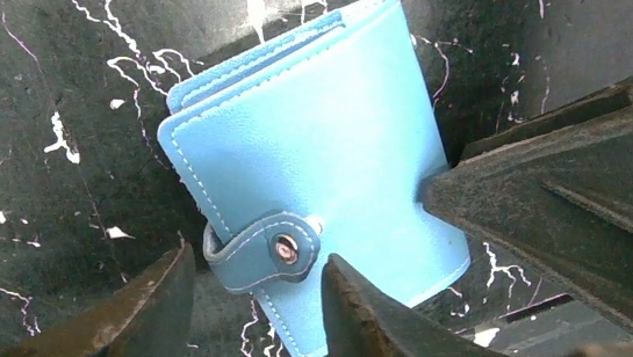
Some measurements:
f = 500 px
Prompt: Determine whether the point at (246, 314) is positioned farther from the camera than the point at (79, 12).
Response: Yes.

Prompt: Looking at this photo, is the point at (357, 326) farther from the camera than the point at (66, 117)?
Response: No.

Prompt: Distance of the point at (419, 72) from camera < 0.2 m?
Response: Yes.

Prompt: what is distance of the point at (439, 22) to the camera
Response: 0.167 m.

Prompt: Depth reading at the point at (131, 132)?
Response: 0.147 m.

